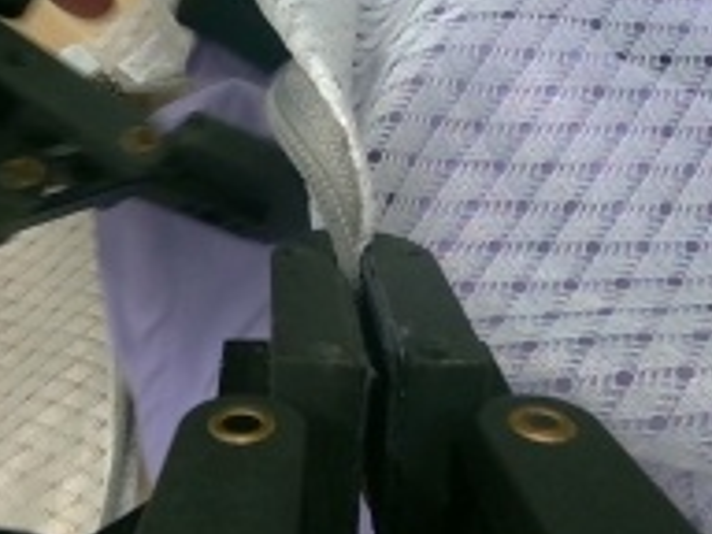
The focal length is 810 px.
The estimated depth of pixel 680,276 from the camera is eighteen centimetres.
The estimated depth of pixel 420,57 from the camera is nineteen centimetres.
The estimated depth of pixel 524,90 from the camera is twenty centimetres.
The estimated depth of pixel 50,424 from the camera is twenty centimetres.
